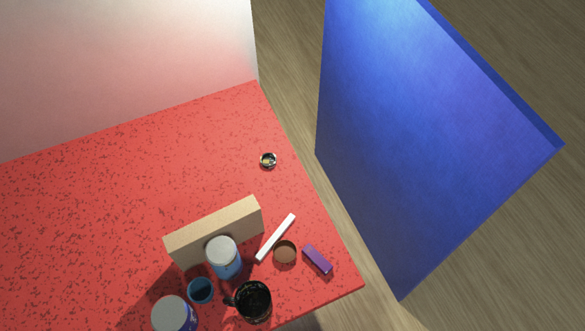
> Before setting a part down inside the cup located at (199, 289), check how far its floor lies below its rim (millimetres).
approx. 58 mm
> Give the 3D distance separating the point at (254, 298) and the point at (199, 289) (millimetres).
approx. 124 mm
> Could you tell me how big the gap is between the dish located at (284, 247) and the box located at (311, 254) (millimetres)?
approx. 10 mm
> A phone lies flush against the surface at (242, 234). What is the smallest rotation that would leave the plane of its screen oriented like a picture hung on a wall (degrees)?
approx. 0°
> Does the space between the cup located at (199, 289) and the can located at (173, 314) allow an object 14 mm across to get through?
no
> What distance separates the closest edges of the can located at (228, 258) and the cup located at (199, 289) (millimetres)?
approx. 21 mm
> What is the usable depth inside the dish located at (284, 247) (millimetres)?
approx. 14 mm
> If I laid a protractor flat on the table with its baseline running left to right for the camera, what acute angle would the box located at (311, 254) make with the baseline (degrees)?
approx. 46°
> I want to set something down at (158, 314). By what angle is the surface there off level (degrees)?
approx. 0°
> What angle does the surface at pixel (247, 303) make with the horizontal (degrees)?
approx. 1°
